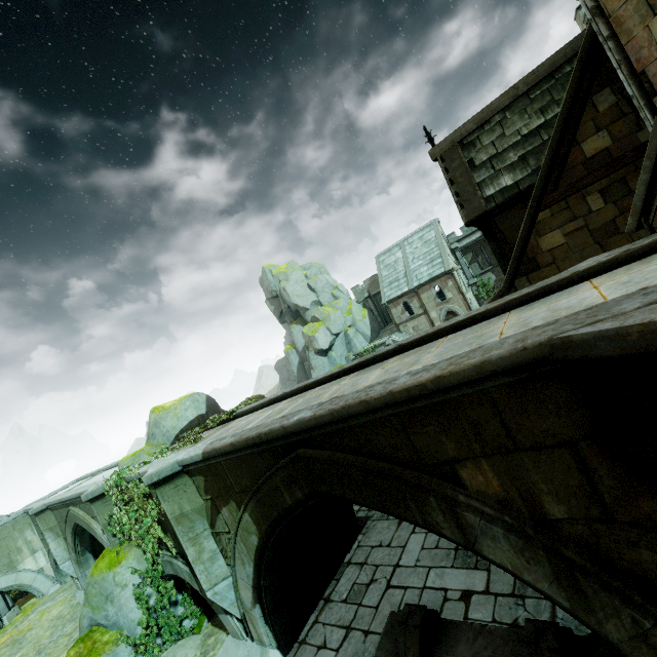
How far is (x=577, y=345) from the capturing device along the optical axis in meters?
2.83

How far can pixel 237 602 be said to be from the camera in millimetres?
7715

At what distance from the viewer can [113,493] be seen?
34.3 ft

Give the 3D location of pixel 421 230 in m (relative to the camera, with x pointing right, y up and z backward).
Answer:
(10.87, 11.47, -38.44)

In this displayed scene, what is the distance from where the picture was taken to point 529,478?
11.8 feet

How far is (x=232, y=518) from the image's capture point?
7.15 meters

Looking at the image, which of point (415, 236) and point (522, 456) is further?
point (415, 236)

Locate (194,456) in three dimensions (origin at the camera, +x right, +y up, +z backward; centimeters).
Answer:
(-288, -274, -705)

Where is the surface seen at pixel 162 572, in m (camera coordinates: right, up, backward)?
(-4.92, -7.24, -9.76)

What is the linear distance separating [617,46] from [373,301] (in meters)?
40.1

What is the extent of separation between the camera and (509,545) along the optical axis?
375cm

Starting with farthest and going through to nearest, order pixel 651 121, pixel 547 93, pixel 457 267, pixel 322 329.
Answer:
pixel 322 329, pixel 457 267, pixel 547 93, pixel 651 121

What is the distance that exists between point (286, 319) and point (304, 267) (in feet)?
28.8

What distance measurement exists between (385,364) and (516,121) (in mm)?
9050

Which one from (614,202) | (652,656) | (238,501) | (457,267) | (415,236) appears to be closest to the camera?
(652,656)

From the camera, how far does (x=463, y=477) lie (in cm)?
400

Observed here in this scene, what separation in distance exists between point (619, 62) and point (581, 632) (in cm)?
885

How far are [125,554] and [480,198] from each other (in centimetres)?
1543

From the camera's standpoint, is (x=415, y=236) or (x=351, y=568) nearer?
(x=351, y=568)

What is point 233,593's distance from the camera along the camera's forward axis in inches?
310

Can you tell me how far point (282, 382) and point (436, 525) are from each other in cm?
6592

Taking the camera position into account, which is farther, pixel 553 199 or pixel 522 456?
pixel 553 199

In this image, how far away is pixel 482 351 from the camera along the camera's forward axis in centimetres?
366
